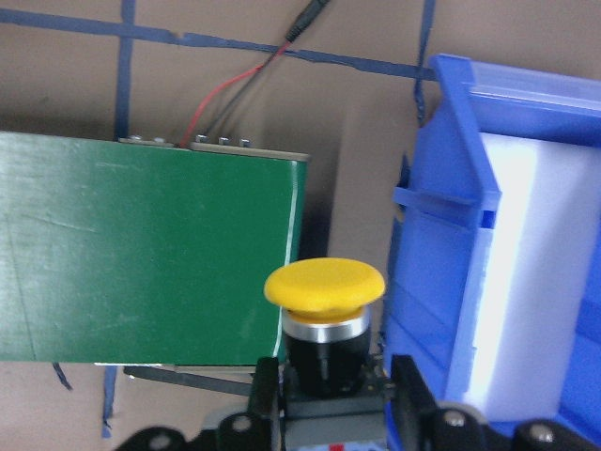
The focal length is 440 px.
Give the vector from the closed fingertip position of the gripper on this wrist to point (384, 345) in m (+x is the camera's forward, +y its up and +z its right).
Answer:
(0.247, -0.054, 0.065)

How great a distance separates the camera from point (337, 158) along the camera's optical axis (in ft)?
1.22

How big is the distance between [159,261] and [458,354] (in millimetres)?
203

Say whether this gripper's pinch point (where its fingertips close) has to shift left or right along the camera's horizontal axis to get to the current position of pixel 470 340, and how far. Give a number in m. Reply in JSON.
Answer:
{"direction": "right", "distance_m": 0.092}

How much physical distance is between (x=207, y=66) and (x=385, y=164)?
0.17 meters

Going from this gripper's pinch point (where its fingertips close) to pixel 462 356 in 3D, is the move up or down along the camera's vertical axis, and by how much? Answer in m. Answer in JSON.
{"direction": "down", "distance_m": 0.023}

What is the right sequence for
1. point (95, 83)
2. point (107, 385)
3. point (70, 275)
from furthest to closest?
1. point (107, 385)
2. point (95, 83)
3. point (70, 275)

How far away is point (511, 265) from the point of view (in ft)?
1.27

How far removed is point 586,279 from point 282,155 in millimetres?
310

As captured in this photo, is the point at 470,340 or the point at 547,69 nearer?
the point at 470,340

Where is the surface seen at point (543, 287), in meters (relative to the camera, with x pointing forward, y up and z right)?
(0.395, -0.056, 0.218)

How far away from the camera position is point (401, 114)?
0.38m

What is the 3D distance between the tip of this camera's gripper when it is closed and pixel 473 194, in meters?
0.16

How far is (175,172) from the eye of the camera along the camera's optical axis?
0.29 m

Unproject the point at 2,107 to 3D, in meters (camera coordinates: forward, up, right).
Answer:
(0.325, 0.088, -0.225)

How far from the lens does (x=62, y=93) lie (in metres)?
0.33

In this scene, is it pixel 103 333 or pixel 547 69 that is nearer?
pixel 103 333

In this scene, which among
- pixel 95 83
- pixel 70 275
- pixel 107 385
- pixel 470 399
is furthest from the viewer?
pixel 470 399

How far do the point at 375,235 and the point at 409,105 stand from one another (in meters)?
0.12

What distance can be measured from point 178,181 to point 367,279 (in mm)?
182

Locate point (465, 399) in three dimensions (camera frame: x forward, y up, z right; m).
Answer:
(0.403, -0.161, 0.150)

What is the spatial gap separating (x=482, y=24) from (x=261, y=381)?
365 mm

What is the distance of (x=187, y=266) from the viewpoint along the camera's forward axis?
0.30 metres

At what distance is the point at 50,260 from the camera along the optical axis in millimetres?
285

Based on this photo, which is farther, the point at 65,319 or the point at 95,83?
the point at 95,83

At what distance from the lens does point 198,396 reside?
0.39 metres

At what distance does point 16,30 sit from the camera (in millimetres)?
318
